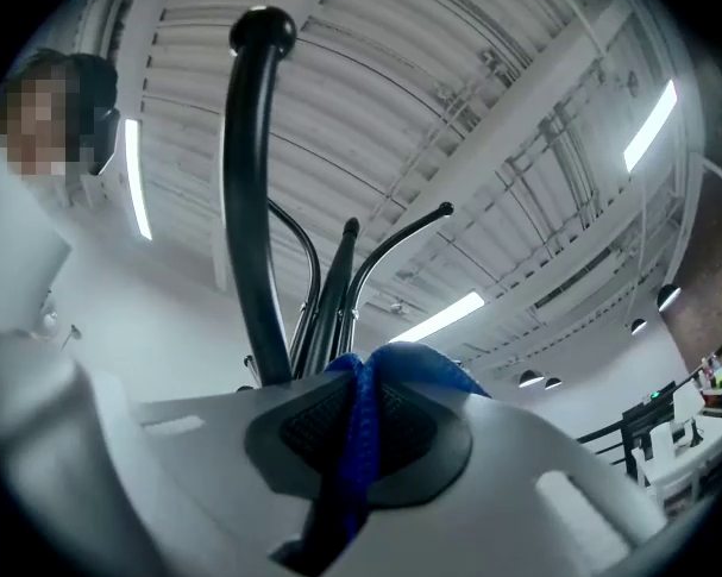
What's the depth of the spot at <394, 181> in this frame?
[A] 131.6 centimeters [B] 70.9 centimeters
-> A
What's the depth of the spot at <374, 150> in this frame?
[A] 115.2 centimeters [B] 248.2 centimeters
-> A
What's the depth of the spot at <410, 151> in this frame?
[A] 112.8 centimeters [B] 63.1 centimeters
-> A
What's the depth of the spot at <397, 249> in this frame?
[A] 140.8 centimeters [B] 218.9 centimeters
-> A
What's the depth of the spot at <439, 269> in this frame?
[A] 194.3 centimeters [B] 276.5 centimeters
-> A
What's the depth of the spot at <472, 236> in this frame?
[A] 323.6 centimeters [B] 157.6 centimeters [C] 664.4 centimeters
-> B
